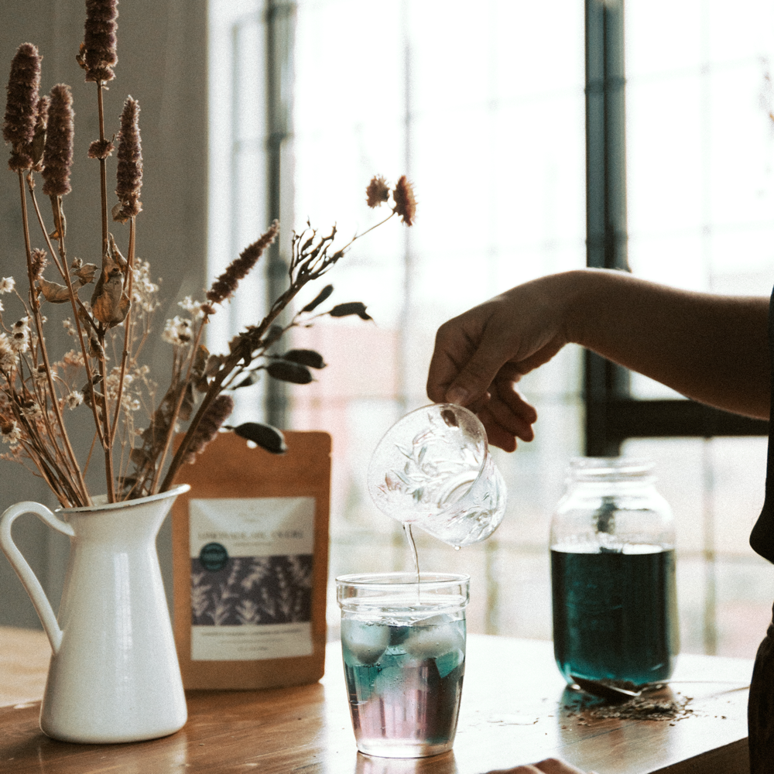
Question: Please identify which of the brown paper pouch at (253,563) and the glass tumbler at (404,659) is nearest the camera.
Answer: The glass tumbler.

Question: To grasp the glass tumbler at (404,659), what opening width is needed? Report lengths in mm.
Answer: 79 mm.

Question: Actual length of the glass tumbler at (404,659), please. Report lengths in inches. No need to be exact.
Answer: 5 in.

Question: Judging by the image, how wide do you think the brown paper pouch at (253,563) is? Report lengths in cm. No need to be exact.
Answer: 12 cm.

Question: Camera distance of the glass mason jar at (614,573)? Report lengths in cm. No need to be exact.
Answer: 114 cm.

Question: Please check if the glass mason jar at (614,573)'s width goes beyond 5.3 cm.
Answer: Yes.

